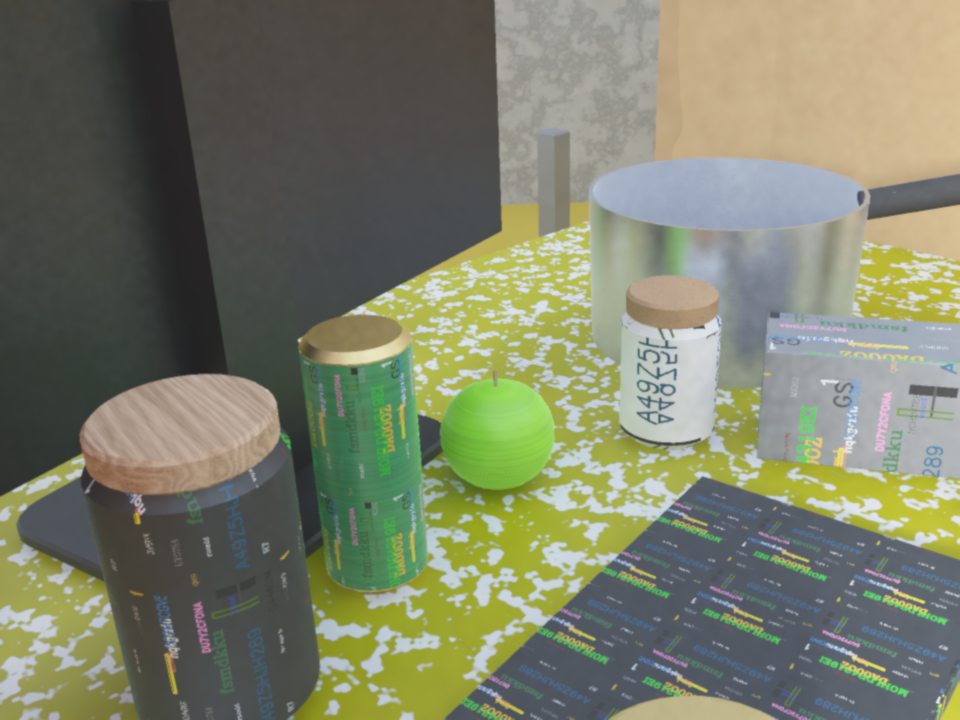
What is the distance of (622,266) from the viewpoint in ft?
2.30

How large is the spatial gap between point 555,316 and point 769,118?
0.36 metres

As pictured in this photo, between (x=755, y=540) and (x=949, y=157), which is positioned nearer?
(x=755, y=540)

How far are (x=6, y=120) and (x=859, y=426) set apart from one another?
0.47 meters

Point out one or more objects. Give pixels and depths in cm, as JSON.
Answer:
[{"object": "can", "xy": [366, 450], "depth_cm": 46.5}, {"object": "jar", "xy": [669, 361], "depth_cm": 59.1}]

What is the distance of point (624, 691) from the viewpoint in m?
0.42

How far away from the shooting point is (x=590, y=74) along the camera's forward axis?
124.35 inches

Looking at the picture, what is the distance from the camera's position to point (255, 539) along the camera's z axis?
1.251 ft

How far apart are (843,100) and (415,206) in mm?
484

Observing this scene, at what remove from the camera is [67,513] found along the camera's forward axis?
0.56 metres

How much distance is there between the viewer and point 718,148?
3.488 ft

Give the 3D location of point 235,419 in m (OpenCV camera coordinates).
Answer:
(-0.094, 0.023, 0.383)

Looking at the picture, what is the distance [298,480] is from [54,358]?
167 mm

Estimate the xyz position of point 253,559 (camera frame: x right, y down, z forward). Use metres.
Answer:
(-0.087, 0.077, 0.384)

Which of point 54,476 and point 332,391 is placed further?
point 54,476

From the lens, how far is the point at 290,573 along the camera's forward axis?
404 millimetres

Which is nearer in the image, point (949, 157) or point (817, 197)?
point (817, 197)

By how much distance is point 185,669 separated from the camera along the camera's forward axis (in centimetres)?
39.1
